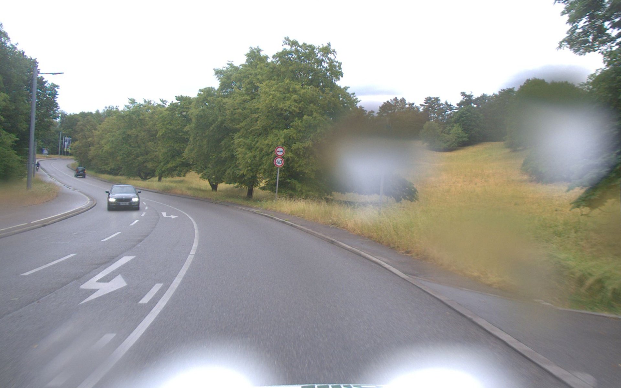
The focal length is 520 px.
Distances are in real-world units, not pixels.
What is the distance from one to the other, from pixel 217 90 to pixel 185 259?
3758 cm

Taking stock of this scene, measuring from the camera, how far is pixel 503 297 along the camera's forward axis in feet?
25.1

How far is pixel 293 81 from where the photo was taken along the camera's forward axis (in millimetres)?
40647

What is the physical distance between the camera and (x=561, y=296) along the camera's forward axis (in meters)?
7.76

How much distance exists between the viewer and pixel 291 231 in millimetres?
18111

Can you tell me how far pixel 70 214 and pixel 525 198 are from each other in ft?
120

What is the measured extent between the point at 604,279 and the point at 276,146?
92.8ft

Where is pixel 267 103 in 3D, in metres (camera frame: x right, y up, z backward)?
(-3.36, 5.83, -36.52)

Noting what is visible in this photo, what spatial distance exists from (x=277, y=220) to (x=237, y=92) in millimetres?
19988

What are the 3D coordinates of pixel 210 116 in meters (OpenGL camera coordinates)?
(-9.16, 6.19, -45.42)

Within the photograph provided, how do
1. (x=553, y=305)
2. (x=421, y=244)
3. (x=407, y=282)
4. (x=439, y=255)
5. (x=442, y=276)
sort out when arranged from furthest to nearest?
(x=421, y=244)
(x=439, y=255)
(x=442, y=276)
(x=407, y=282)
(x=553, y=305)

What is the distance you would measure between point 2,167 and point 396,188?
89.5 ft

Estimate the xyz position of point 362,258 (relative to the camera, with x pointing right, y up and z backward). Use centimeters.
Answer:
(104, -143, -1160)

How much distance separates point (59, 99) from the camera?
2462 inches

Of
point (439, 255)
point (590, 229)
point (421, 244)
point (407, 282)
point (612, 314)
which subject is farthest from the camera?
point (590, 229)

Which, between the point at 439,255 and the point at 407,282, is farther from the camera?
the point at 439,255

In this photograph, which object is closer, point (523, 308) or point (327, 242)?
point (523, 308)

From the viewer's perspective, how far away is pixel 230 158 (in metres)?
44.5

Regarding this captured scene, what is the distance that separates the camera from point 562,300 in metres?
7.58

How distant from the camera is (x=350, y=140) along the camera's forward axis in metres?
36.6

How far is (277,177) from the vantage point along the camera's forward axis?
117 ft

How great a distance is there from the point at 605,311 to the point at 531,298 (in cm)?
112

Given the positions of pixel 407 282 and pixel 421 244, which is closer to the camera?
pixel 407 282
